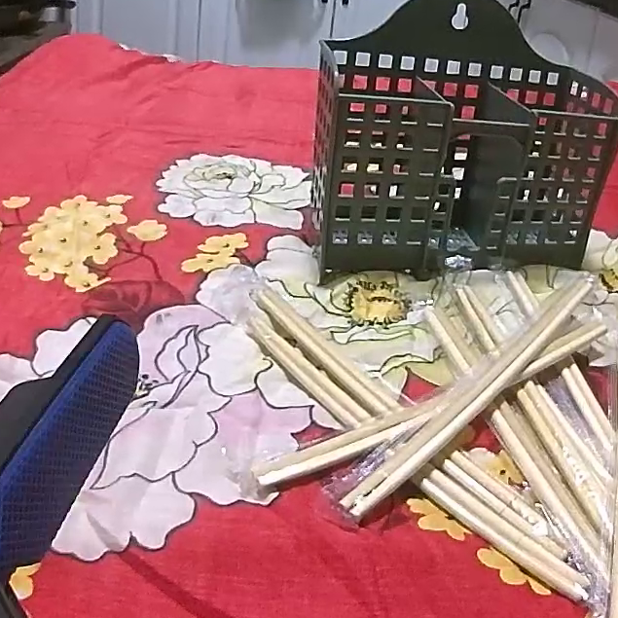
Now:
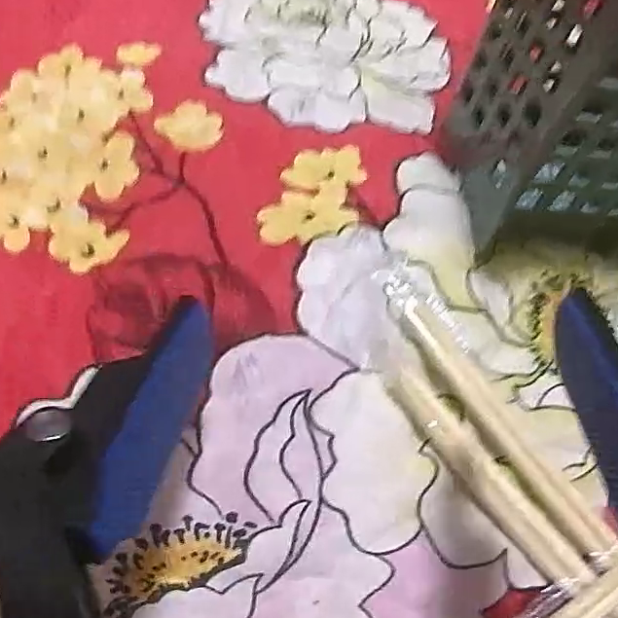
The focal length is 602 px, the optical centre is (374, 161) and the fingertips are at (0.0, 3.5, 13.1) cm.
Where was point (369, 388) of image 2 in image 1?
[235, 330]
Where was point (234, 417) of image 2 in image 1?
[153, 334]
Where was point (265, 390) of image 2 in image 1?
[172, 324]
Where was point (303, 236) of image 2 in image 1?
[205, 269]
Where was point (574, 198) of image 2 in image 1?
[373, 234]
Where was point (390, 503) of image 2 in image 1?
[238, 374]
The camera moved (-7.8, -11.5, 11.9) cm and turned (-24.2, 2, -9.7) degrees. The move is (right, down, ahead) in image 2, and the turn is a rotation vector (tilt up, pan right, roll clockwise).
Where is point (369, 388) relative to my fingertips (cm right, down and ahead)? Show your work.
In image 1: (235, 330)
Lens distortion: small
Without the rotation = (235, 330) rotated by (24.2, -2, 9.7) degrees = (211, 45)
Disparity in y = 45 − 388 = -343 px
Pixels from centre = 45 − 161 = -116 px
Depth = (focal length × move down − pixels from centre × move ahead) ÷ disparity = (602 × (-11.5) − (-116) × 11.9) ÷ (-343) = (-6923 − (-1380.4)) ÷ (-343) = -5542.6 ÷ (-343) = 16.2 cm
Right of the camera ≈ -0.1 cm
Down from the camera ≈ 6.4 cm
Offset = (right, down, depth) − fingertips = (-0.1, 6.4, 16.2) − (0.0, 3.5, 13.1) = (-0.1, 2.9, 3.1) cm
If I closed now, would that point be between the fingertips? no
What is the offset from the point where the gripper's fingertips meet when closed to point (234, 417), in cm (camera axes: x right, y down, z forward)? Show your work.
In image 1: (153, 334)
Lens distortion: noticeable, but triangulation still works here
Without the rotation = (153, 334) rotated by (24.2, -2, 9.7) degrees = (128, 35)
Disparity in y = 35 − 417 = -382 px
Pixels from centre = 35 − 161 = -126 px
Depth = (focal length × move down − pixels from centre × move ahead) ÷ disparity = (602 × (-11.5) − (-126) × 11.9) ÷ (-382) = (-6923 − (-1499.4)) ÷ (-382) = -5423.6 ÷ (-382) = 14.2 cm
Right of the camera ≈ -3.6 cm
Down from the camera ≈ 6.6 cm
Offset = (right, down, depth) − fingertips = (-3.6, 6.6, 14.2) − (0.0, 3.5, 13.1) = (-3.6, 3.1, 1.1) cm
If I closed now, would that point be between the fingertips? no
